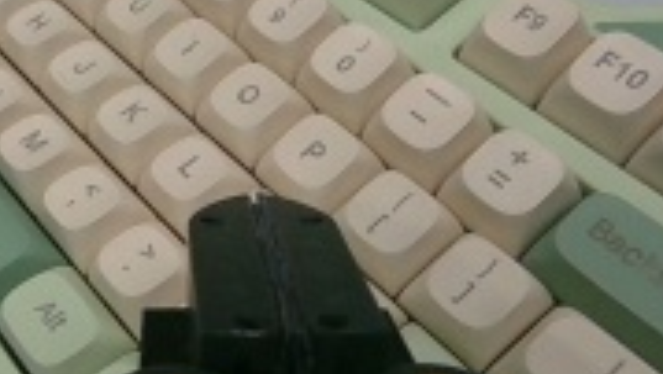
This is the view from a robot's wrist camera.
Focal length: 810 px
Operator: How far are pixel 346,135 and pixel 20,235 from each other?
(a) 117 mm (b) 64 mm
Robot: b
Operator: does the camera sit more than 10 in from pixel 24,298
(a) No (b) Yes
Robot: a
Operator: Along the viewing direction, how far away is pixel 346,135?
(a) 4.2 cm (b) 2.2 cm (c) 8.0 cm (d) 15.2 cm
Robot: d
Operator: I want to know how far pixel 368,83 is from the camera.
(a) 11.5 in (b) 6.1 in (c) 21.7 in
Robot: b
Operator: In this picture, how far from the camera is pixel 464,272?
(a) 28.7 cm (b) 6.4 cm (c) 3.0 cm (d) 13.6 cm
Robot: d
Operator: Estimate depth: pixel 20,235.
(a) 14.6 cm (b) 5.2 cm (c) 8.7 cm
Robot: a
